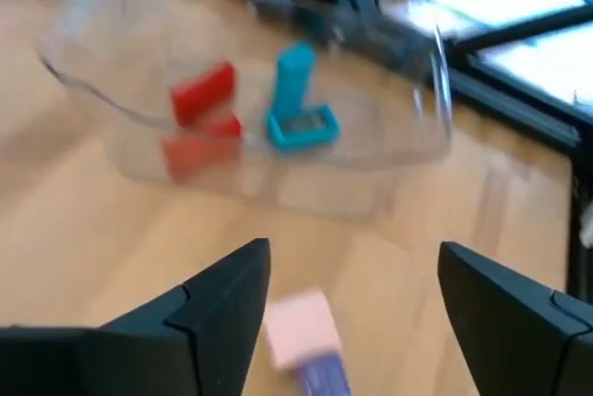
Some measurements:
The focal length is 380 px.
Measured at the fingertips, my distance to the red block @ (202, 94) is 26 cm.
